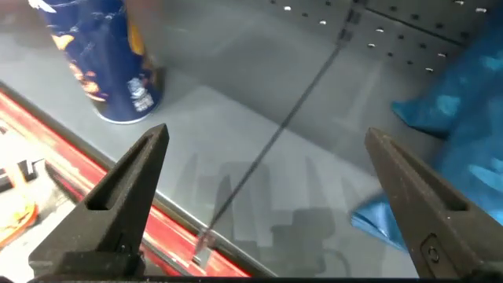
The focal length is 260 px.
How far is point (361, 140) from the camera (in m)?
0.284
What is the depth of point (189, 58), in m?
0.330
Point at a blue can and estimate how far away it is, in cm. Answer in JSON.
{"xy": [97, 36], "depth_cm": 17.9}
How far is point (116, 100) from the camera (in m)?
0.230
